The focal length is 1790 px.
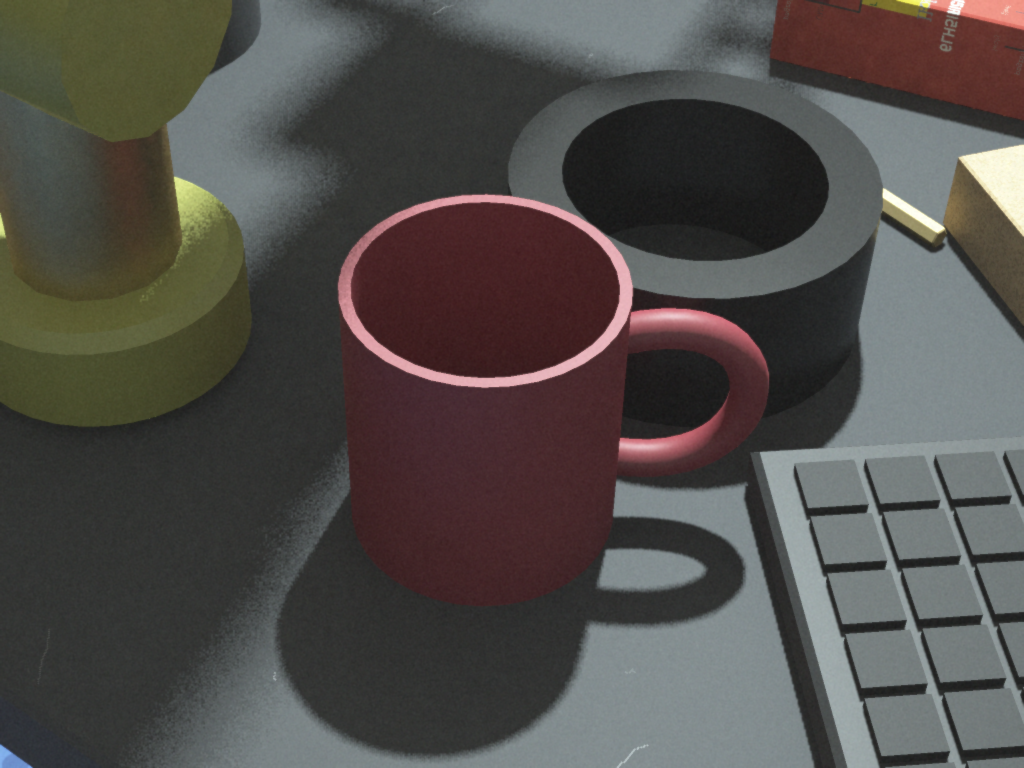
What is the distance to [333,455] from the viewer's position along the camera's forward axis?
1.616 feet

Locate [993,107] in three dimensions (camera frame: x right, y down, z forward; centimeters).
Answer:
(16.6, -9.5, 61.5)

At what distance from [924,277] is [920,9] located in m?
0.106

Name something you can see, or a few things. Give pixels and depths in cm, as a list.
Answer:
- mug (519, 444): 41.6 cm

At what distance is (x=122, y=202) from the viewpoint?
467 millimetres

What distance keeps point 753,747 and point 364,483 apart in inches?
4.53

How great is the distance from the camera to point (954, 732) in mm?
412

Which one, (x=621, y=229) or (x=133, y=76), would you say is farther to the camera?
(x=621, y=229)

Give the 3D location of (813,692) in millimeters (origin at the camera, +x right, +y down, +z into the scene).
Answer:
(72, 73, 425)

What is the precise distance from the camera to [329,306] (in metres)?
0.537

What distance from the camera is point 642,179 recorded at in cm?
55.5

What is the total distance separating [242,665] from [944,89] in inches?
12.90

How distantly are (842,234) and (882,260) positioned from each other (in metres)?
0.072

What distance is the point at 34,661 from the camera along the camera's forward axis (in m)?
0.440

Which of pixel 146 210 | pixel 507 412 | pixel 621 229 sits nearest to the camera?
pixel 507 412

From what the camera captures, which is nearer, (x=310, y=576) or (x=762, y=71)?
(x=310, y=576)

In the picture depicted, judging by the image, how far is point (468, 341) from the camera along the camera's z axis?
48.3 centimetres

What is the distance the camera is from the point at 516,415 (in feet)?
1.342
